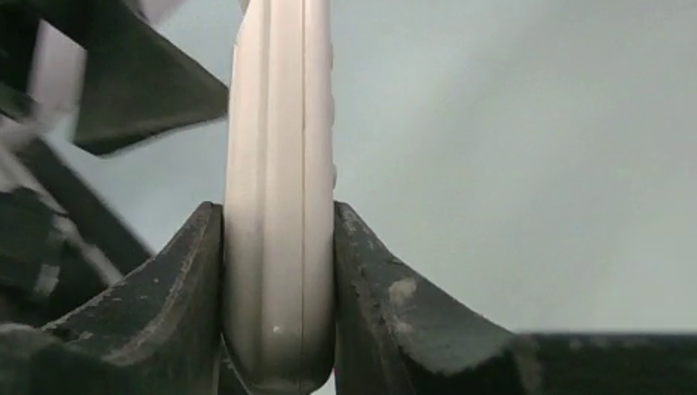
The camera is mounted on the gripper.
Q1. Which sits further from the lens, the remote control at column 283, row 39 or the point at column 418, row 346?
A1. remote control at column 283, row 39

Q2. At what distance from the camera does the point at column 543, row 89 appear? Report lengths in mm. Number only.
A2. 513

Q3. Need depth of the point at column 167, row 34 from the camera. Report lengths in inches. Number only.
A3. 28.0

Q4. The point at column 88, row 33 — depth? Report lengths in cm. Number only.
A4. 27.0

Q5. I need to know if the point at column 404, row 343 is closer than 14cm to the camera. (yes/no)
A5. yes

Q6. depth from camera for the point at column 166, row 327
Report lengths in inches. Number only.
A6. 3.0

